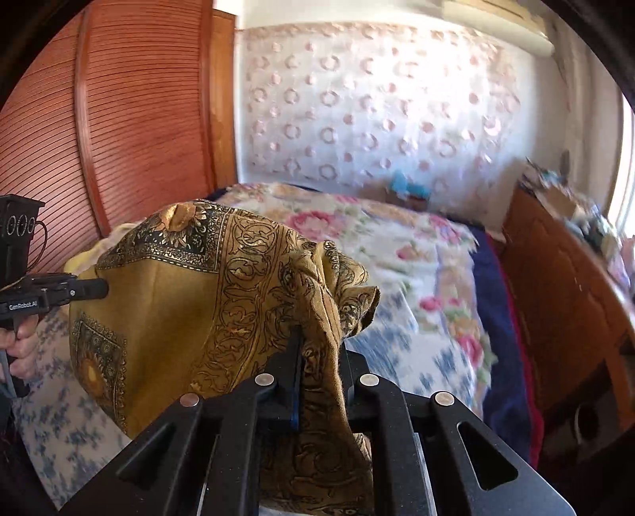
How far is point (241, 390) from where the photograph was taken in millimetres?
78

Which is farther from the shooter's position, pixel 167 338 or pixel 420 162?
pixel 420 162

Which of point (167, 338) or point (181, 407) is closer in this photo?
point (181, 407)

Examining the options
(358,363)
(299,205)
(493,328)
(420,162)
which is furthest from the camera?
(420,162)

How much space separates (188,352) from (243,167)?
2.276 metres

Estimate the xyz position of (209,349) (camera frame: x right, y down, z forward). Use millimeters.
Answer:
(-77, 57, 159)

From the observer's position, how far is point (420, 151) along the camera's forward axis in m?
1.561

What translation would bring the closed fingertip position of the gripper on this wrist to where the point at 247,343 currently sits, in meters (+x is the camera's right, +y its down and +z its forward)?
(-0.047, 0.013, 0.025)

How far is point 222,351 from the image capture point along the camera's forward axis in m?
0.156

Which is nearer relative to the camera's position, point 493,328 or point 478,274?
point 493,328

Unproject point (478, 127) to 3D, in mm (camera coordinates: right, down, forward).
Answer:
(1158, -1025, 1282)

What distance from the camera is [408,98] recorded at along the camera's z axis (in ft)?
4.461

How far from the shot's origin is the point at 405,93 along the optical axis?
1.348 meters

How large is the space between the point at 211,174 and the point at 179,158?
0.276 meters

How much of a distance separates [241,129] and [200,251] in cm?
218.1

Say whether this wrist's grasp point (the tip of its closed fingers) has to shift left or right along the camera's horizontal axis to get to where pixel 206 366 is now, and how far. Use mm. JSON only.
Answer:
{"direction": "left", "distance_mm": 79}

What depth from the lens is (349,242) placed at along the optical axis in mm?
1002

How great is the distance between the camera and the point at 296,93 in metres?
1.576

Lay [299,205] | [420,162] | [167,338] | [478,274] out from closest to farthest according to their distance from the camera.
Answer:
[167,338], [478,274], [299,205], [420,162]

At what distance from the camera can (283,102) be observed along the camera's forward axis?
5.401 ft

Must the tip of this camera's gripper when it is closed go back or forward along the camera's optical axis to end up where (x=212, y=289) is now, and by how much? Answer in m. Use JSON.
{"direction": "forward", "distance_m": 0.045}

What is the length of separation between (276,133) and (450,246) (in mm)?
1610

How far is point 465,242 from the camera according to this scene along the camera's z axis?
1.085 m

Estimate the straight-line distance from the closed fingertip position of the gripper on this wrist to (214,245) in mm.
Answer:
111

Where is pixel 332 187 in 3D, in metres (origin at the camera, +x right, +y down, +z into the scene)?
(0.125, -0.675, 1.952)

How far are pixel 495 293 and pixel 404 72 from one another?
1.555 metres

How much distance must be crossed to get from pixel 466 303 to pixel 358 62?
5.637 feet
